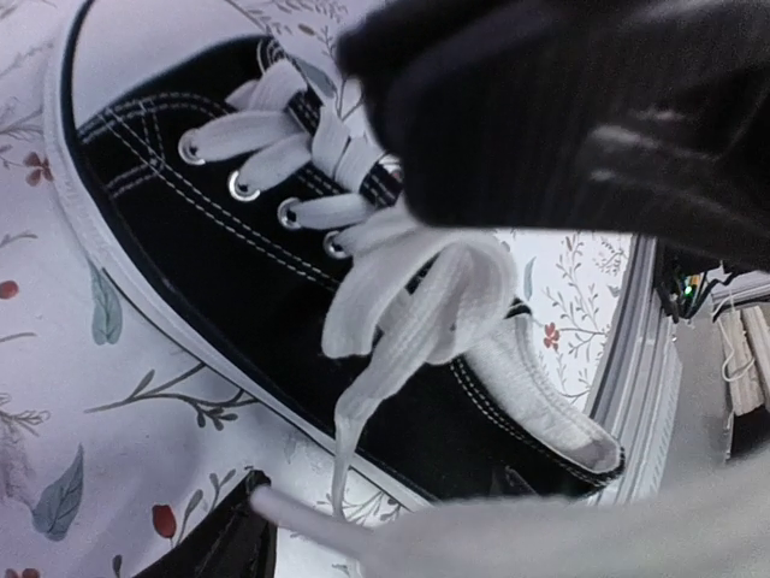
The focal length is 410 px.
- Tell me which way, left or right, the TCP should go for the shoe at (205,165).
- Left.
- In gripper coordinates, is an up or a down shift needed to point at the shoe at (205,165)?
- Up.
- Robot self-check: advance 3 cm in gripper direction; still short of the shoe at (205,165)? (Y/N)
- Y.
